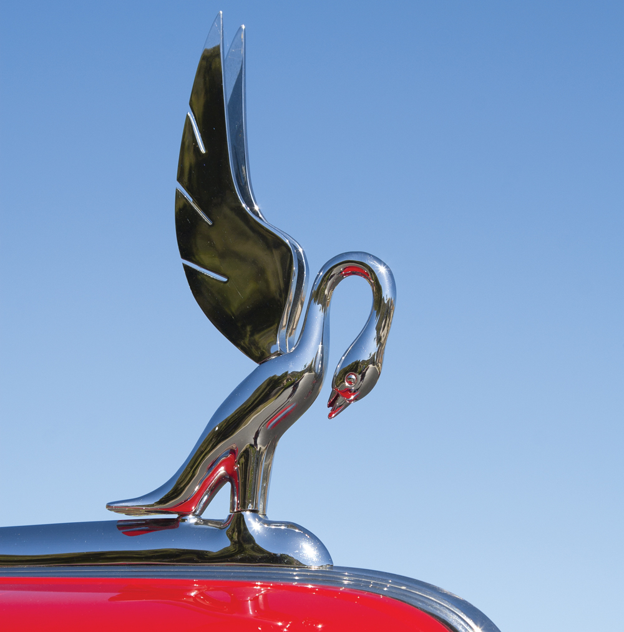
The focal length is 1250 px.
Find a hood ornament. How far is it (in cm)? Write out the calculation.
Position in the image: (254, 302)
Endpoints: (220, 14), (266, 511)
Apparent size = √((266 − 220)² + (511 − 14)²) = 499 px
Physical size ≈ 19.5 cm
Distance from the camera = focal length × physical size / apparent size = 1250 × 19.5 / 499 = 48.8 cm
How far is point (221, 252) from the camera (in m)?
0.497
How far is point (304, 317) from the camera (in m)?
0.484
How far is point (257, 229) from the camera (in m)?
0.494
